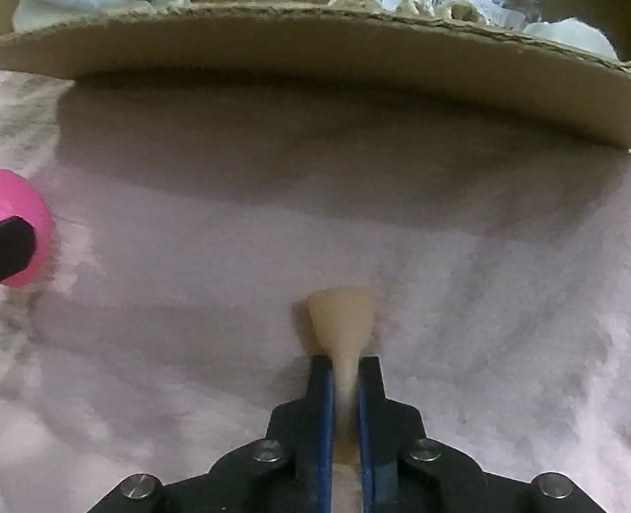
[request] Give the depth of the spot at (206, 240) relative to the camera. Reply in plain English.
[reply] In this image, the depth of the spot at (206, 240) is roughly 15.1 cm.
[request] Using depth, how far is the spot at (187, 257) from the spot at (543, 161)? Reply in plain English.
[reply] The 3D distance between the spot at (187, 257) and the spot at (543, 161) comes to 13.3 cm.
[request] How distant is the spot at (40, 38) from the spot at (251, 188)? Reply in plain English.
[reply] The spot at (40, 38) lies at a distance from the spot at (251, 188) of about 9.5 cm.
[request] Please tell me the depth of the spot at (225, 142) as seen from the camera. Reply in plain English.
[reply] The distance from the camera to the spot at (225, 142) is 15.7 cm.
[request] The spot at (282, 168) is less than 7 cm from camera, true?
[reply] No.
